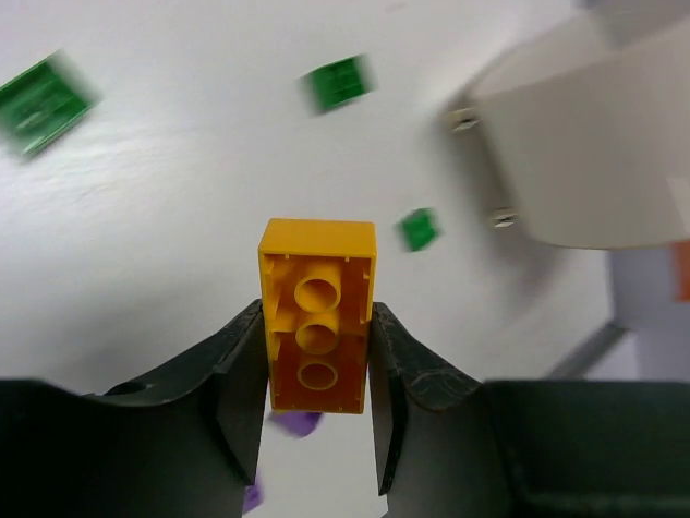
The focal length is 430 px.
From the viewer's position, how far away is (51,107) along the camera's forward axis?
0.235 m

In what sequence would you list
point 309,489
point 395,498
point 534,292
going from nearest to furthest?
point 395,498
point 309,489
point 534,292

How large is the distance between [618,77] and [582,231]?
0.139 m

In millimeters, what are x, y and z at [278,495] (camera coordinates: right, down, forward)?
(-56, 198, 353)

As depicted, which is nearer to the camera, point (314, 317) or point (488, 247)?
point (314, 317)

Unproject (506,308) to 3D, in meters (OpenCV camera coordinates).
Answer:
(0.203, 0.062, 0.541)

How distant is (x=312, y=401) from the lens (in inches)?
5.66

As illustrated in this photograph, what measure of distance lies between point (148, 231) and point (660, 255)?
76.7 cm

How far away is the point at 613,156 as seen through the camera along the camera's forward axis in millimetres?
346

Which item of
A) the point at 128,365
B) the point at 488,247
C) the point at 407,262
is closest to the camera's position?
the point at 128,365

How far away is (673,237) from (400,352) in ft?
1.204

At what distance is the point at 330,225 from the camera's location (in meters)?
0.129

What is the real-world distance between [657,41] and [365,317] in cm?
31.4

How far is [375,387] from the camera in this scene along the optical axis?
0.113 meters

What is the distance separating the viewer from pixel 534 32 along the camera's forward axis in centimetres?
55.6

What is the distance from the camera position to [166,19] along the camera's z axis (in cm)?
28.7

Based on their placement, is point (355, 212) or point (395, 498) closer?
point (395, 498)

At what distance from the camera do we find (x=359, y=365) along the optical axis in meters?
0.137

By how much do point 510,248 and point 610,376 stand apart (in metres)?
0.373

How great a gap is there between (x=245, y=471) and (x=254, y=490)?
0.878ft

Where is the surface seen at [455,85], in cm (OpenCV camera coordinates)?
(11.9, -18.8, 46.7)

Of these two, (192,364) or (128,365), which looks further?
(128,365)

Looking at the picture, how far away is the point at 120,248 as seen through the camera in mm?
275
